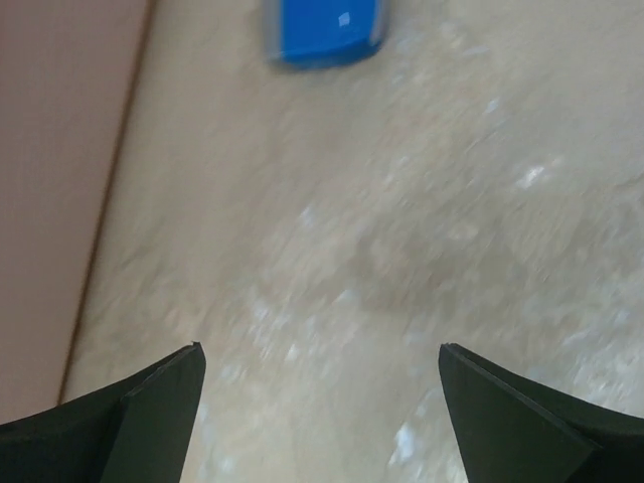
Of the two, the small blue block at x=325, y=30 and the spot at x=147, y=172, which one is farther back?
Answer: spot at x=147, y=172
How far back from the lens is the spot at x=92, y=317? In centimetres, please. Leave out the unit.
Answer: 27.7
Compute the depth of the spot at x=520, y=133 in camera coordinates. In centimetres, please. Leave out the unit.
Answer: 18.2
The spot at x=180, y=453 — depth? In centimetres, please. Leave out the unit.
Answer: 11.9
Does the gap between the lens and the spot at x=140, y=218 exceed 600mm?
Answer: nope
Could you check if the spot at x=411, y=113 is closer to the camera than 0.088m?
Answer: nope
